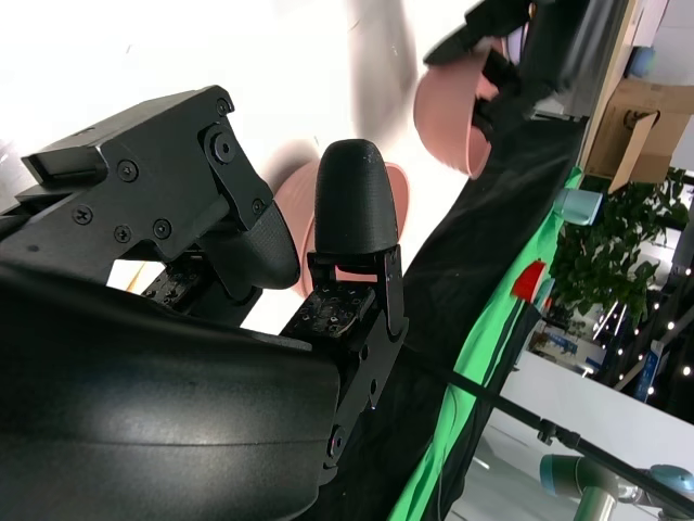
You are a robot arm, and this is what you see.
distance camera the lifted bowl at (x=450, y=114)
Its depth is about 366mm.

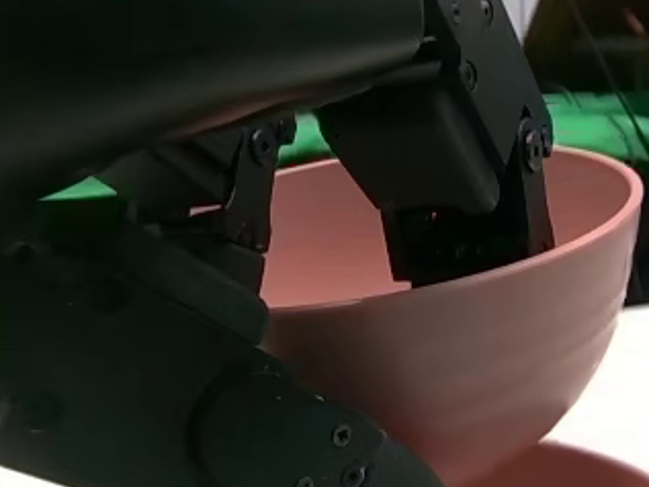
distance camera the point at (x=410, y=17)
Its depth is about 93mm.

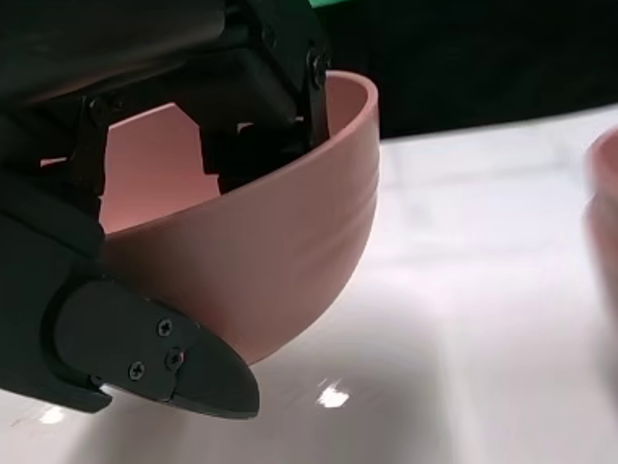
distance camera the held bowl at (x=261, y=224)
Its depth is about 131mm.

